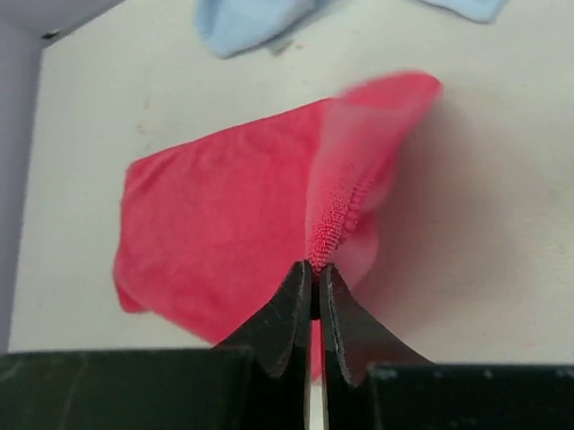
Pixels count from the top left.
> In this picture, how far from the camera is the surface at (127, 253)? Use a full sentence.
Looking through the camera, the surface at (127, 253) is about 0.600 m away.
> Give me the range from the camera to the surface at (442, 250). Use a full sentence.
The photo places the surface at (442, 250) at a depth of 0.368 m.
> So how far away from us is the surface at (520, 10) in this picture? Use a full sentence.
From where the picture was taken, the surface at (520, 10) is about 0.365 m away.
